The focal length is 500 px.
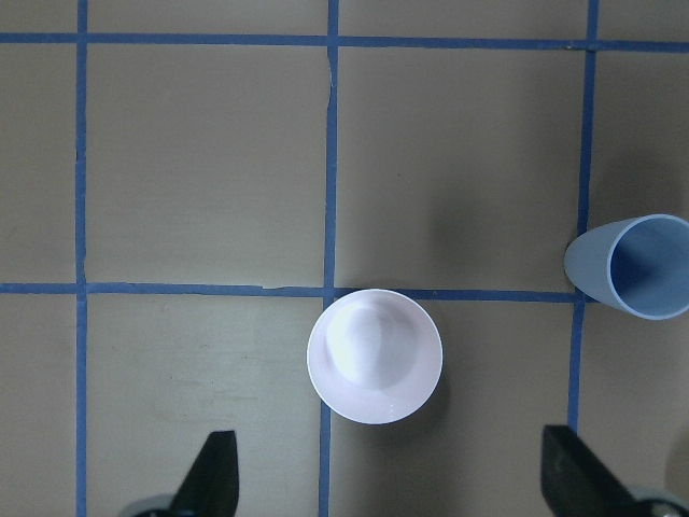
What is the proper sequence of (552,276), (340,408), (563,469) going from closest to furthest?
(563,469) < (340,408) < (552,276)

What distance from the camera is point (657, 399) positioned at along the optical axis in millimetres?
489

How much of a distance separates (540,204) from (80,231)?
441 millimetres

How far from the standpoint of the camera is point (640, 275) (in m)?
0.454

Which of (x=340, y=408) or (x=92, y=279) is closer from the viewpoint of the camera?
(x=340, y=408)

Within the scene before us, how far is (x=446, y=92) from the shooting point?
1.535 feet

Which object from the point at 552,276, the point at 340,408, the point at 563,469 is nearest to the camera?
the point at 563,469

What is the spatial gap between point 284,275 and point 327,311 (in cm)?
6.3

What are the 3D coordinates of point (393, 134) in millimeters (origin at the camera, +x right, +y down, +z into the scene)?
(38, -115, 472)

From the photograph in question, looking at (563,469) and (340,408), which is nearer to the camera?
(563,469)

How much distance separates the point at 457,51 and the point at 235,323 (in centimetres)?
33.1

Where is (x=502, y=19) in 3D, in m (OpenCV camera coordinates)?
(0.137, -0.218, 0.461)

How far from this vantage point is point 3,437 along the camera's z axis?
1.643 ft

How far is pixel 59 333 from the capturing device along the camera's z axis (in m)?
0.492

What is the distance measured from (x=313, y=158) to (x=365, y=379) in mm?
216

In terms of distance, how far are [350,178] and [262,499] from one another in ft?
1.075

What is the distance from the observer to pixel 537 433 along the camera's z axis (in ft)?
1.616

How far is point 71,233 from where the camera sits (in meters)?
0.484

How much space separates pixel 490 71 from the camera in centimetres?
46.5

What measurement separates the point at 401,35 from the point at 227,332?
12.78 inches

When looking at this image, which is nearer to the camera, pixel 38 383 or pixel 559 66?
pixel 559 66

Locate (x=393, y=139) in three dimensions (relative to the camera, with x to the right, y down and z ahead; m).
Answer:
(0.038, -0.110, 0.473)

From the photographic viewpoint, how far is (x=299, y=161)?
47.6 cm
